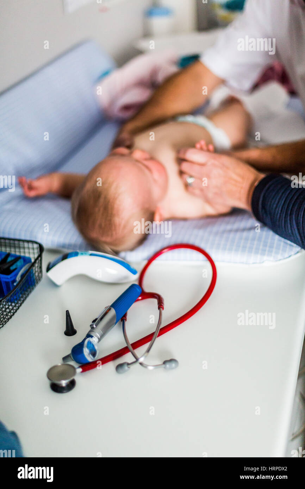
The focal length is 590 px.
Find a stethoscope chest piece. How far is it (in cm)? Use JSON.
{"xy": [62, 377], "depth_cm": 90.3}
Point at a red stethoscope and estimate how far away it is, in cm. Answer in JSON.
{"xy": [159, 329], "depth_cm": 95.1}
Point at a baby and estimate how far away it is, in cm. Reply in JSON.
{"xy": [142, 180], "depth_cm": 122.9}
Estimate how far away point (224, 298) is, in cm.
105.5
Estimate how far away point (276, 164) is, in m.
1.326
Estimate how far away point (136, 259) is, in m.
1.167
